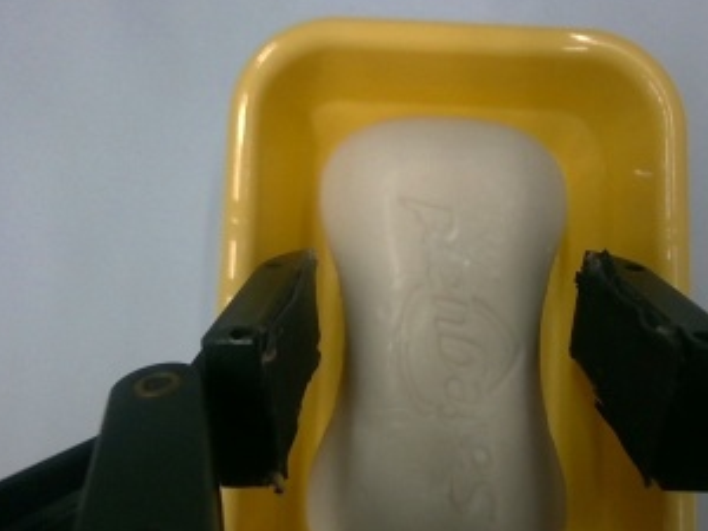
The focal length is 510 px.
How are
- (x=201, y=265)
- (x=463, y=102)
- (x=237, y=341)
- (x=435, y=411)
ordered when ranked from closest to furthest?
(x=237, y=341)
(x=435, y=411)
(x=463, y=102)
(x=201, y=265)

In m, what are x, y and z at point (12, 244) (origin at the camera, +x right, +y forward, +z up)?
(-0.089, 0.141, 0.006)

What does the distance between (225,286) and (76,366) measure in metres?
0.063

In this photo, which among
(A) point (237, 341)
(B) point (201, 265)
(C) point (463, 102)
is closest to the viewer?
(A) point (237, 341)

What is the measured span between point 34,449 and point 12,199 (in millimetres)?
65

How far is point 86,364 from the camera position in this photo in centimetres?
13.7

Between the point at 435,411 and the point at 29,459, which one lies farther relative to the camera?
the point at 29,459

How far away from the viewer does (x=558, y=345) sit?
11.9 cm

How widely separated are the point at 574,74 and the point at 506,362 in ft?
0.205

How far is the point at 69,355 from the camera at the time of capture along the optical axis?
13.7 centimetres

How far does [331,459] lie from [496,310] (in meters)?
0.040

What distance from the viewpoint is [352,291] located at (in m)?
0.097

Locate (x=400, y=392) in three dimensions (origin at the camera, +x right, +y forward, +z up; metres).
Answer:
(0.008, 0.091, -0.023)

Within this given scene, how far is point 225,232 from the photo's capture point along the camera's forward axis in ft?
0.345

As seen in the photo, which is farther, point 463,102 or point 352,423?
point 463,102

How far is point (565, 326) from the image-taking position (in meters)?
0.119

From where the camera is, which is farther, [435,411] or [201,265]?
[201,265]

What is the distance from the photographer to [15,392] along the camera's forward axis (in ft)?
0.451

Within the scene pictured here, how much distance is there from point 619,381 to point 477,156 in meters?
0.046

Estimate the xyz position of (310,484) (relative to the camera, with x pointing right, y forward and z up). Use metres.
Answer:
(-0.007, 0.089, -0.038)

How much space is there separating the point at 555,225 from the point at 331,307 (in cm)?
4.8

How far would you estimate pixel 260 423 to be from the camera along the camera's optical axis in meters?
0.071

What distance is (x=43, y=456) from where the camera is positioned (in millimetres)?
135
